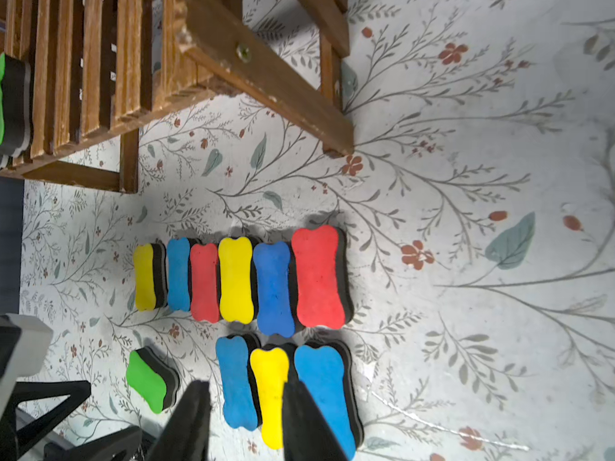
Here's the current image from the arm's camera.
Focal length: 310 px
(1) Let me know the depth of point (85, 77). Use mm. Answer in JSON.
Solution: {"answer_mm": 169}
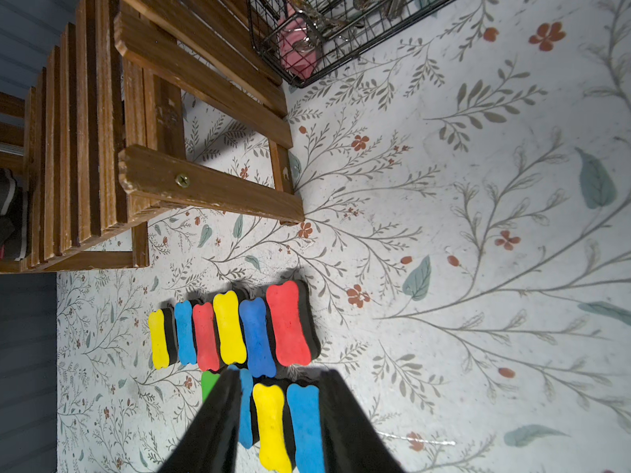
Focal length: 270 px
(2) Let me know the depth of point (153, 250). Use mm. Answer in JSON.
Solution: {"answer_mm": 393}
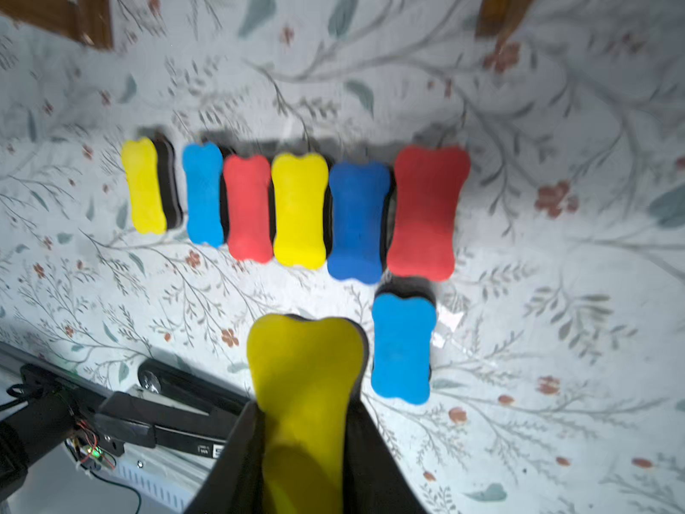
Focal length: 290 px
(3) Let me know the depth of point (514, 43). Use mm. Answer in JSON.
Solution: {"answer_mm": 160}
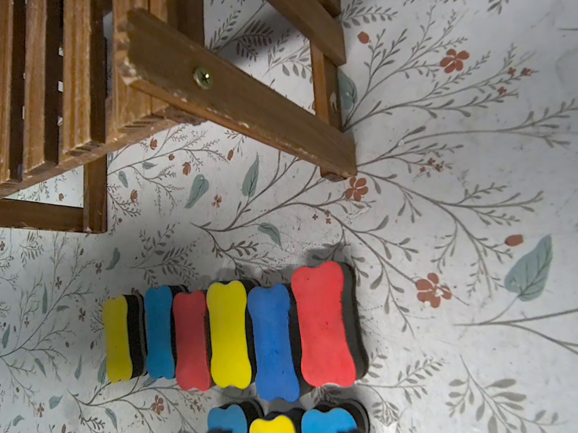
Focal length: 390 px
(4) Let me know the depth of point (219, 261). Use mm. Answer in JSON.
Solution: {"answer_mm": 325}
